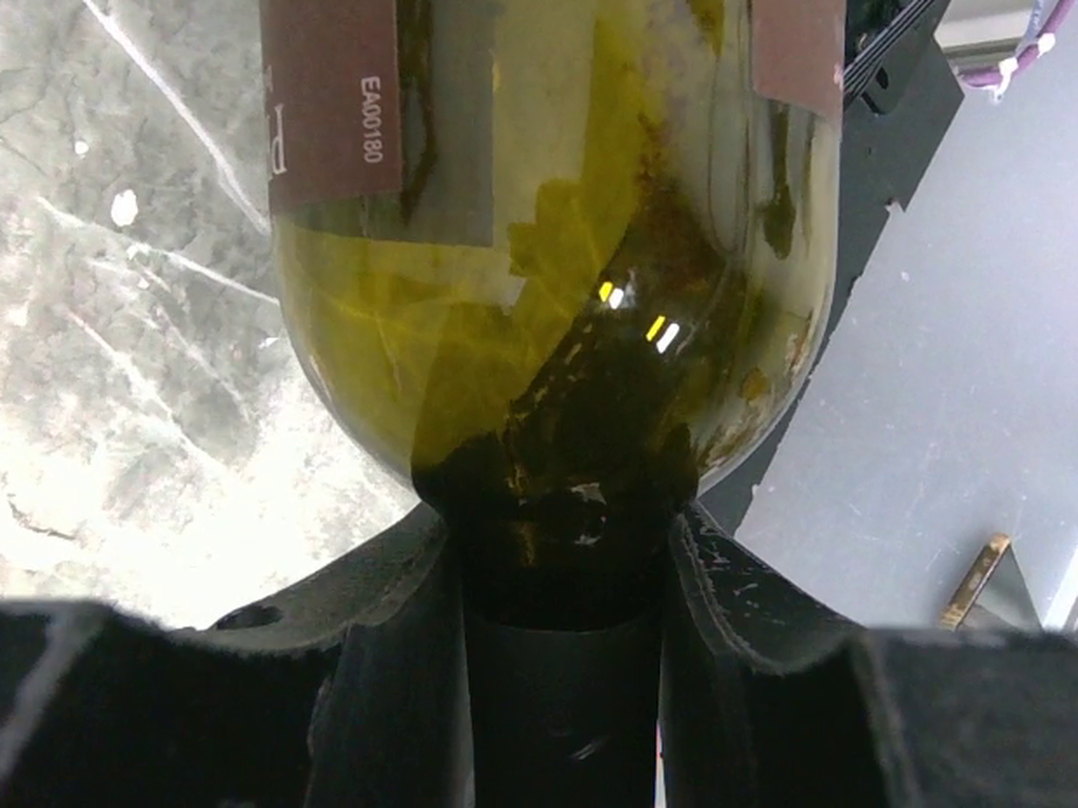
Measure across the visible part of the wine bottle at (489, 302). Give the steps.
Physical size ≈ 6.8 cm
Endpoints: (282, 302), (828, 302)
Size in the image = 828 − 282 = 546 px
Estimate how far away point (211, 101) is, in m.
0.186
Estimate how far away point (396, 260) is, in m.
0.076
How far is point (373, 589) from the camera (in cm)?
8.4
